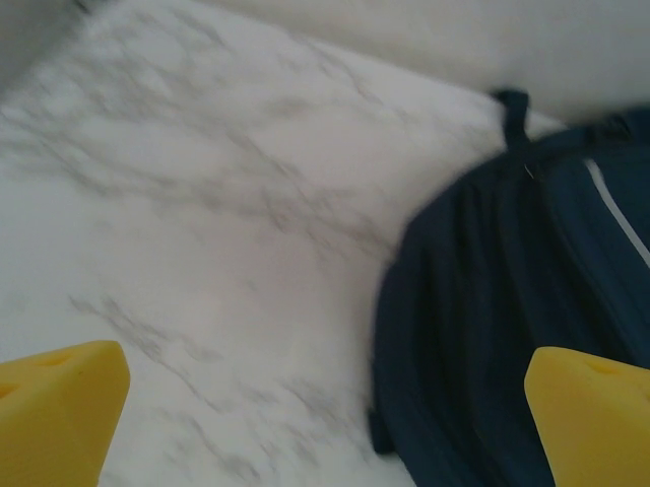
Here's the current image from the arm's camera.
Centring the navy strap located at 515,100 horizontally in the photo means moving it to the left.
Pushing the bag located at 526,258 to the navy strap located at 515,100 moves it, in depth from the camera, farther
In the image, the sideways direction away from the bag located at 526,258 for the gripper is left.
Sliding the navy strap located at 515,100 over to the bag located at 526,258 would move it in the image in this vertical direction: down.
